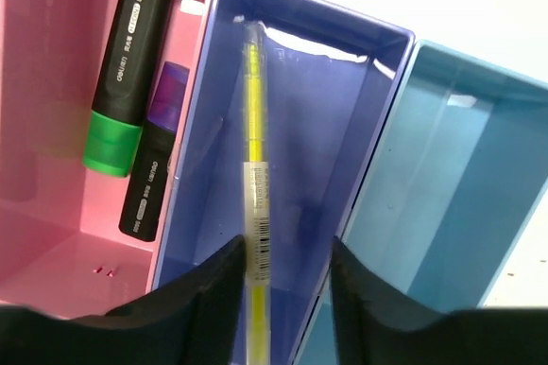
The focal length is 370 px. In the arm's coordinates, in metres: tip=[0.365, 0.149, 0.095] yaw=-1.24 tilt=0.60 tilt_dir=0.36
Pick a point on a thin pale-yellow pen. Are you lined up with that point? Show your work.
Thin pale-yellow pen: pixel (255, 103)
Spot straight below the gripper: (294, 193)
Error right in the image: about -0.012 m
Error up in the image: about 0.055 m
Image right, in the arm's axes = (cos(yaw), sin(yaw)) = (cos(-1.24), sin(-1.24)) = (0.325, -0.946)
Image up, in the arm's axes = (-sin(yaw), cos(yaw)) = (0.946, 0.325)
Move = error right * image right + error up * image up = -0.012 * (0.325, -0.946) + 0.055 * (0.946, 0.325) = (0.048, 0.029) m
New position = tip + move = (0.365, 0.149) + (0.048, 0.029) = (0.413, 0.178) m
Length of the move = sqrt(0.048^2 + 0.029^2) = 0.056 m
Lined up (within 0.02 m)? 0.056 >= 0.02, so no
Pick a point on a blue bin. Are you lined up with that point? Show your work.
Blue bin: pixel (336, 60)
Spot straight below the gripper: (294, 193)
Error right in the image: about 0.023 m
Error up in the image: about 0.076 m
Image right, in the arm's axes = (cos(yaw), sin(yaw)) = (cos(-1.24), sin(-1.24)) = (0.325, -0.946)
Image up, in the arm's axes = (-sin(yaw), cos(yaw)) = (0.946, 0.325)
Move = error right * image right + error up * image up = 0.023 * (0.325, -0.946) + 0.076 * (0.946, 0.325) = (0.079, 0.003) m
New position = tip + move = (0.365, 0.149) + (0.079, 0.003) = (0.444, 0.152) m
Length of the move = sqrt(0.079^2 + 0.003^2) = 0.079 m
Lined up (within 0.02 m)? 0.079 >= 0.02, so no
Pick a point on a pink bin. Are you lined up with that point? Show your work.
Pink bin: pixel (68, 263)
Spot straight below the gripper: (294, 193)
Error right in the image: about -0.126 m
Error up in the image: about -0.033 m
Image right, in the arm's axes = (cos(yaw), sin(yaw)) = (cos(-1.24), sin(-1.24)) = (0.325, -0.946)
Image up, in the arm's axes = (-sin(yaw), cos(yaw)) = (0.946, 0.325)
Move = error right * image right + error up * image up = -0.126 * (0.325, -0.946) + (-0.033) * (0.946, 0.325) = (-0.072, 0.108) m
New position = tip + move = (0.365, 0.149) + (-0.072, 0.108) = (0.293, 0.257) m
Length of the move = sqrt((-0.072)^2 + 0.108^2) = 0.130 m
Lined up (within 0.02 m)? 0.130 >= 0.02, so no
